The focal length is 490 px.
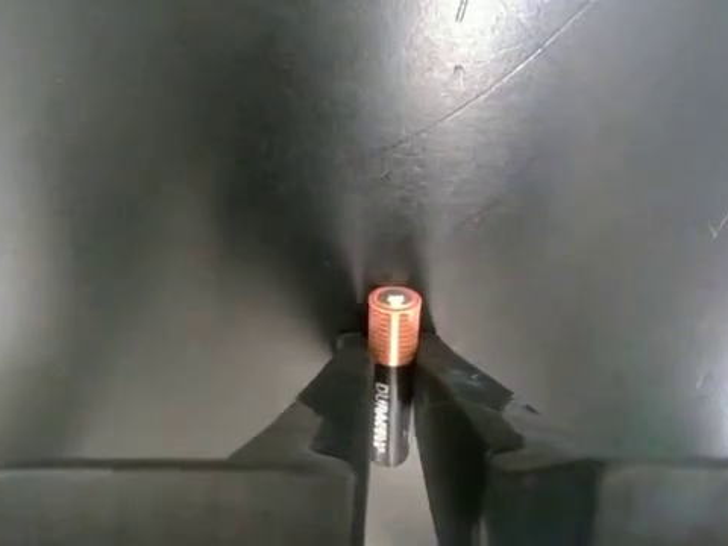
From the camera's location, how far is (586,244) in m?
0.103

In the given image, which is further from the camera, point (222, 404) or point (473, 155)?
point (222, 404)

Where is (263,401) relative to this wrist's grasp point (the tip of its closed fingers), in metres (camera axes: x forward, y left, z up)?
(0.001, 0.027, -0.010)

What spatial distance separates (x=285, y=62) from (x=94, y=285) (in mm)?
54

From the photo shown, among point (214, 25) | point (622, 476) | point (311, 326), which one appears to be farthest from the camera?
point (311, 326)

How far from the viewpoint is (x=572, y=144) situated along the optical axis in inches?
3.57

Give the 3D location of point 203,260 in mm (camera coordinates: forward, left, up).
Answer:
(91, 30, 2)

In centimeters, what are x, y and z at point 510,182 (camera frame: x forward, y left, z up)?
(9.3, -2.7, 1.7)

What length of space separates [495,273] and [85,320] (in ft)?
0.271

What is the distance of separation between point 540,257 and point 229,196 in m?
0.063

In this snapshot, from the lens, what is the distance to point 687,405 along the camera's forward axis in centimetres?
13.5

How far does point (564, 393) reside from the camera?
0.125 m

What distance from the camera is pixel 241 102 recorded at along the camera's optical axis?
0.077m

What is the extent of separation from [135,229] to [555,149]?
0.077 metres

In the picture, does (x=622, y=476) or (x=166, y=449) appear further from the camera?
(x=166, y=449)

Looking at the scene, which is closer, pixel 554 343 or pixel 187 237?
pixel 187 237

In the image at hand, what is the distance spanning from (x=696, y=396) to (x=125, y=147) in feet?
0.488

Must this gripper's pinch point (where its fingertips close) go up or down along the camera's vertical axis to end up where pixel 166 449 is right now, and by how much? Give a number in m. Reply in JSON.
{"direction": "down", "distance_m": 0.023}

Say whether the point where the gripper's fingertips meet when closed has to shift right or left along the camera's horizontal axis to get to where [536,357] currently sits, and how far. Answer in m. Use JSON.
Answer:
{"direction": "right", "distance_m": 0.036}

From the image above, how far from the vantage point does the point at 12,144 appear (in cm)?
7.4

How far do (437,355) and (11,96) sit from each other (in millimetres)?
82

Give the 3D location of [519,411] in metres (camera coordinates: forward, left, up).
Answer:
(0.071, -0.022, -0.020)

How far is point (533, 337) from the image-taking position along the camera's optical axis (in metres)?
0.114

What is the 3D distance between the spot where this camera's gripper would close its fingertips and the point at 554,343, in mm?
40

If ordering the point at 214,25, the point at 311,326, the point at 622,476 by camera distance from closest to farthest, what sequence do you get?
the point at 622,476, the point at 214,25, the point at 311,326

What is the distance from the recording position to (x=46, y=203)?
80 mm

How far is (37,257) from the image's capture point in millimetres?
84
